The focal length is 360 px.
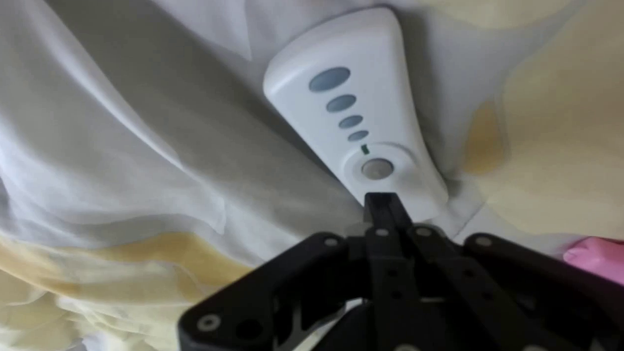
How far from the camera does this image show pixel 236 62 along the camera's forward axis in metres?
0.164

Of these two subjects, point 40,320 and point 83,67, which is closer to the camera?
point 83,67

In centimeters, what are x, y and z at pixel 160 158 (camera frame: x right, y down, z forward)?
(-6.7, -0.8, 16.2)

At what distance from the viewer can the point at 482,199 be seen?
0.216 m

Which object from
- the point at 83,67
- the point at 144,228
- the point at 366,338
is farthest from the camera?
the point at 144,228

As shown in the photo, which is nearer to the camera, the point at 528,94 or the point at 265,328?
the point at 265,328

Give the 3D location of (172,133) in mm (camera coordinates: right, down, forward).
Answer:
(-60, -18, 156)

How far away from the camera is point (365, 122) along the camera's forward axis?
0.511 ft

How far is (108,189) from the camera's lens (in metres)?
0.166

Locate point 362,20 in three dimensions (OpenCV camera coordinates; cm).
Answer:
(1.9, -6.0, 14.0)

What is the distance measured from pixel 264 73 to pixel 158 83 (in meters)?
0.046

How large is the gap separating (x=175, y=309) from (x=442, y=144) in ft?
0.810

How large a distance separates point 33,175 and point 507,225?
0.825 feet

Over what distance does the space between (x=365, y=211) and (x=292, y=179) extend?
1.98 inches

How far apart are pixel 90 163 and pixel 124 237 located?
6.7 cm

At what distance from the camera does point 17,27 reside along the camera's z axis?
120mm

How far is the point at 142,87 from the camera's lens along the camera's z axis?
0.151m

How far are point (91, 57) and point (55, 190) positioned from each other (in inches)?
2.36

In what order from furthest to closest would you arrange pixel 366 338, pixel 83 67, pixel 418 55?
1. pixel 418 55
2. pixel 83 67
3. pixel 366 338

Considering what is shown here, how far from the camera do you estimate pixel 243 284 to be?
9.8 centimetres

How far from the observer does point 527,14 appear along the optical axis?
13.6 centimetres

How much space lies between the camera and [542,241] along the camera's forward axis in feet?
0.776

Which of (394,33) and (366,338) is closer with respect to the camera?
(366,338)
